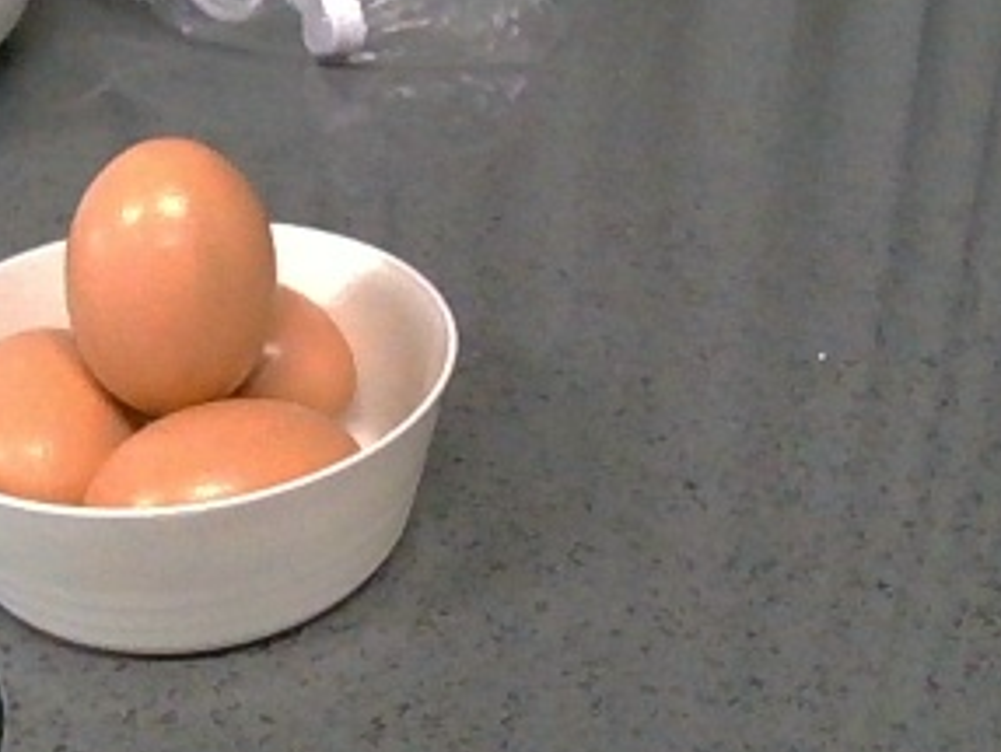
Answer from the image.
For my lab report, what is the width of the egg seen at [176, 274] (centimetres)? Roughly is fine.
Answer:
About 4 cm, judging by the image.
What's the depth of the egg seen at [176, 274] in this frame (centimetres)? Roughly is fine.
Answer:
I'd estimate 27 cm.
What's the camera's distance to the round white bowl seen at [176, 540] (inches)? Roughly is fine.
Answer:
Its depth is about 10 in.
